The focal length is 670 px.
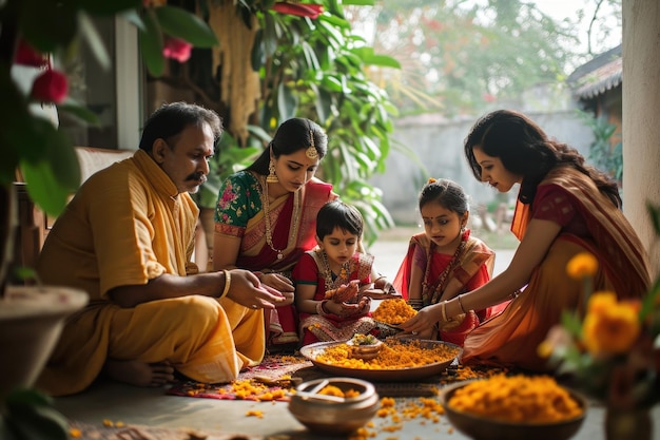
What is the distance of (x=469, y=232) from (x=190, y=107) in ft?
5.70

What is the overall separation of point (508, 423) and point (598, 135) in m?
4.45

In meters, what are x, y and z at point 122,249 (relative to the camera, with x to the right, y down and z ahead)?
(-0.85, 0.12, 2.75)

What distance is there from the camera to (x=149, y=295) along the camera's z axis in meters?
2.86

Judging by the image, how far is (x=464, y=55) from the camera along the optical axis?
11.1 metres

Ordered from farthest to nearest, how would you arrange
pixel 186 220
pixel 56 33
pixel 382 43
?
1. pixel 382 43
2. pixel 186 220
3. pixel 56 33

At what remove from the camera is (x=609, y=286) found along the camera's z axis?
2941 millimetres

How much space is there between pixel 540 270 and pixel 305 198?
4.91ft

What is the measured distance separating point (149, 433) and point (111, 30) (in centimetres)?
395

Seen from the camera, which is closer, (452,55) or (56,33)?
(56,33)

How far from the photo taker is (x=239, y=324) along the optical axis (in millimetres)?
3408

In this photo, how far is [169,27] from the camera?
7.00ft

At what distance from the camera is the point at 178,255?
327 cm

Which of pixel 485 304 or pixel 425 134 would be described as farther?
pixel 425 134

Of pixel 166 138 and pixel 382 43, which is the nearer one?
pixel 166 138

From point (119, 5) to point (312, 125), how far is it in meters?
2.07

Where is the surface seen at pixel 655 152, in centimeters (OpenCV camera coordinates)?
(185, -38, 382)

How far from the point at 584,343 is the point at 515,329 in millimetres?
1402

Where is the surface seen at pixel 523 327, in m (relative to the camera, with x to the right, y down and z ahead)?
(0.90, 0.50, 3.11)

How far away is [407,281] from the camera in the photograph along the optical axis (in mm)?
4008

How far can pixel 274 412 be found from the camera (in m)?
2.61

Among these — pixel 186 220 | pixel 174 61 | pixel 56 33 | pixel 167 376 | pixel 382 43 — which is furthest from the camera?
pixel 382 43

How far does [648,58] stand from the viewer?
3.85 meters
